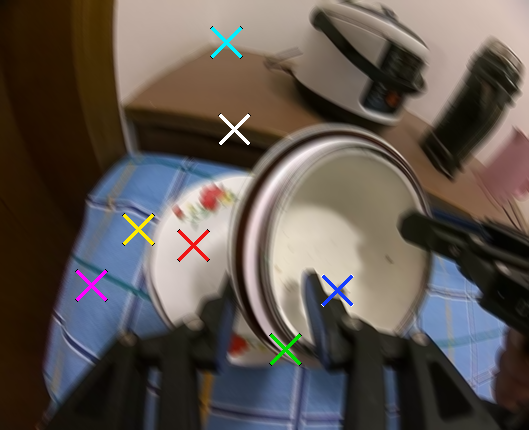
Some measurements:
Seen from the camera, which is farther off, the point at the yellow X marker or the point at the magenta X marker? The point at the yellow X marker.
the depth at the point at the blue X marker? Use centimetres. 14.4 centimetres.
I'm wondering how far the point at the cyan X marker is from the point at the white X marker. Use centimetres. 39.2 centimetres.
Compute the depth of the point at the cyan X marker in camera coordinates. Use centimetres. 46.4 centimetres.
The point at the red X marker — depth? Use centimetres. 18.8 centimetres.
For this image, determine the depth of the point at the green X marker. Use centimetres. 9.5 centimetres.
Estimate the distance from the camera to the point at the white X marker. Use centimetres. 27.6 centimetres.
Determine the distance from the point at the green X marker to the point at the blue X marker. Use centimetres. 6.5 centimetres.
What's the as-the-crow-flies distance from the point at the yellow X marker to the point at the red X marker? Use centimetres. 7.2 centimetres.
